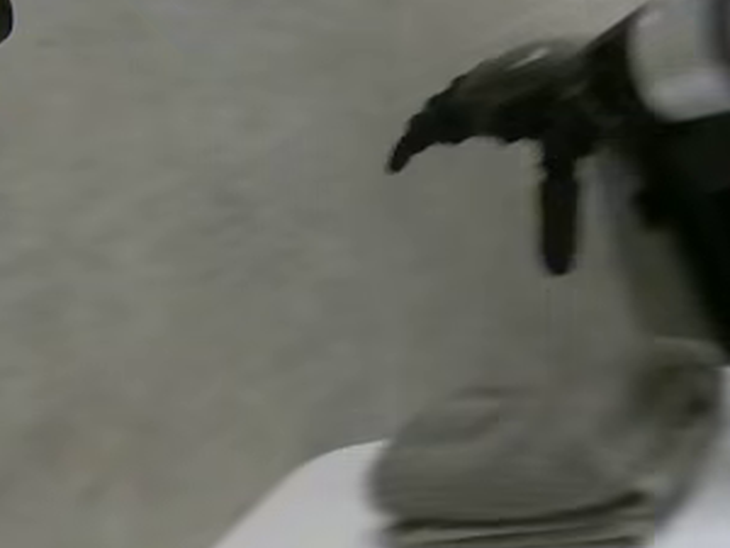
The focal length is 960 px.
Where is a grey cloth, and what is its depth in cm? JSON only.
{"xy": [577, 466], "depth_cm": 52.2}
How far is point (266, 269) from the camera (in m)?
1.00
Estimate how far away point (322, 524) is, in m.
0.78
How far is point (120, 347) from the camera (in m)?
0.83
